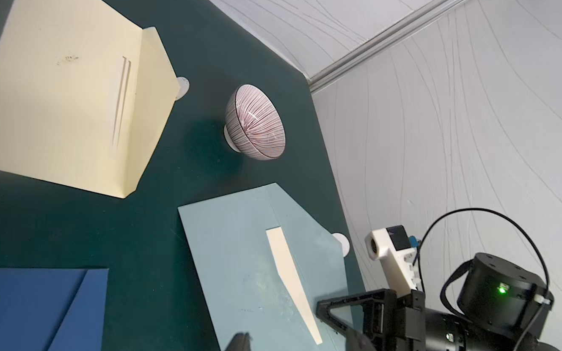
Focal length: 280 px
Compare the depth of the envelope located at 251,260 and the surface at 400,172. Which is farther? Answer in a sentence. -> Between the surface at 400,172 and the envelope located at 251,260, the one that lies farther from the camera is the surface at 400,172.
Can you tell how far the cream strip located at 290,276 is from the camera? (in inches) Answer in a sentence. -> The distance from the camera to the cream strip located at 290,276 is 13.1 inches.
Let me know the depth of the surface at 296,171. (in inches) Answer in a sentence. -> Along the camera's viewing axis, the surface at 296,171 is 23.1 inches out.
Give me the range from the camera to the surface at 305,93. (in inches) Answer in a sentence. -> The surface at 305,93 lies at roughly 30.2 inches from the camera.
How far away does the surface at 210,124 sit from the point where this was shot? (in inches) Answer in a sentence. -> In camera coordinates, the surface at 210,124 has a depth of 16.8 inches.
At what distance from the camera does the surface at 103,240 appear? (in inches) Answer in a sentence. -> From the viewpoint of this photo, the surface at 103,240 is 10.3 inches away.
